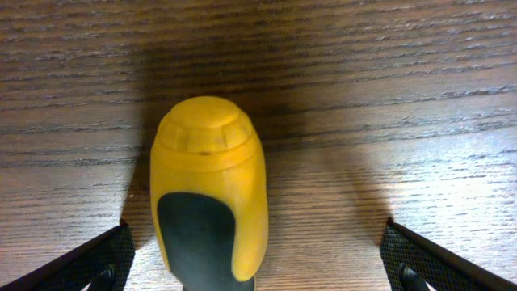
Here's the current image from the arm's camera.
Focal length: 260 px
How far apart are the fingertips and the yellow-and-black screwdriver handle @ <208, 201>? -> roughly 4.8 centimeters
